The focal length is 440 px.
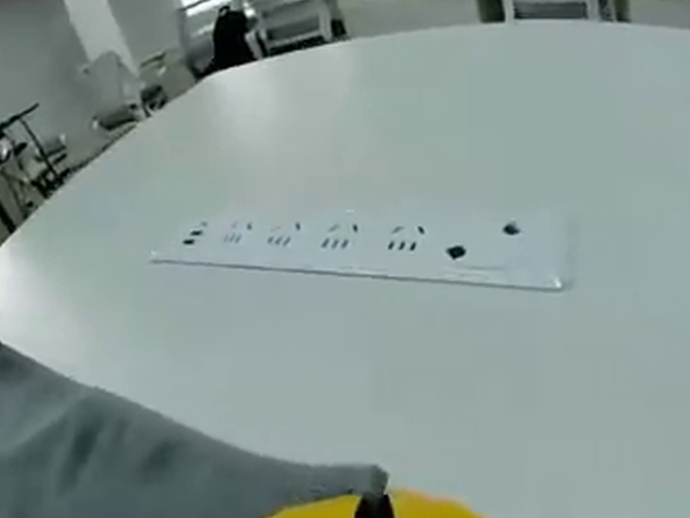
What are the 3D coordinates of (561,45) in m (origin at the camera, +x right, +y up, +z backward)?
(0.278, 0.288, -0.488)

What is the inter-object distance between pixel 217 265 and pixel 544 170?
0.23m

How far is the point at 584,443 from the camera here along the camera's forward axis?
0.444 ft

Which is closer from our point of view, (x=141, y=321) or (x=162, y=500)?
(x=162, y=500)

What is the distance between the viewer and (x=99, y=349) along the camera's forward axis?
26.4 cm

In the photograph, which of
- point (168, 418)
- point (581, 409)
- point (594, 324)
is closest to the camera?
point (581, 409)

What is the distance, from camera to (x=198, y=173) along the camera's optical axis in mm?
444

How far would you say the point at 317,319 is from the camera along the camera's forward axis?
0.23m

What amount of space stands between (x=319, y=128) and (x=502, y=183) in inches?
8.63

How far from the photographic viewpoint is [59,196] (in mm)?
620

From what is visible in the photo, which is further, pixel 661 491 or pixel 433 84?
pixel 433 84

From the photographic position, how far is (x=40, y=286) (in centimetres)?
37.6

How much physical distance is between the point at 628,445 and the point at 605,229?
0.13 m

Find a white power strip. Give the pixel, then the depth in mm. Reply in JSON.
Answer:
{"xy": [370, 248], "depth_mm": 258}

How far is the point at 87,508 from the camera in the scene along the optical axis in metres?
0.15

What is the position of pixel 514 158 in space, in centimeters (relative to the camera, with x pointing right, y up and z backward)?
(11.9, 7.3, -29.3)

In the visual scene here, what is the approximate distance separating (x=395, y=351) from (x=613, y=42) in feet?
1.79

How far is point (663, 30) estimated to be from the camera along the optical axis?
19.65 inches
